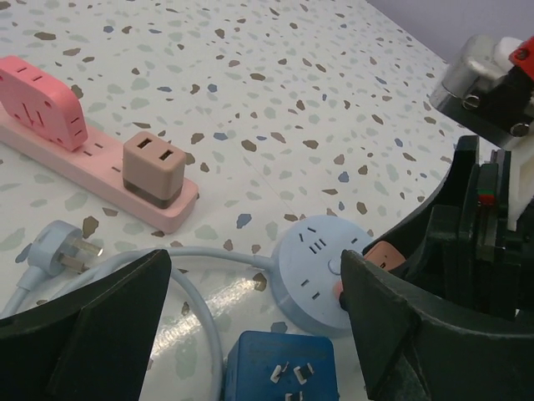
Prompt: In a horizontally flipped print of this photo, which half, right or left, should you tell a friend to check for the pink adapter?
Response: Right

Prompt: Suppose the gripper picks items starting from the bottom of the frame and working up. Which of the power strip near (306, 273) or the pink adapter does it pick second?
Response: The pink adapter

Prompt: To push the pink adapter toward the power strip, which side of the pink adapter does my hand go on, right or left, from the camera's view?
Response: Left

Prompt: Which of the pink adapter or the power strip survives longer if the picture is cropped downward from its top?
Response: The power strip

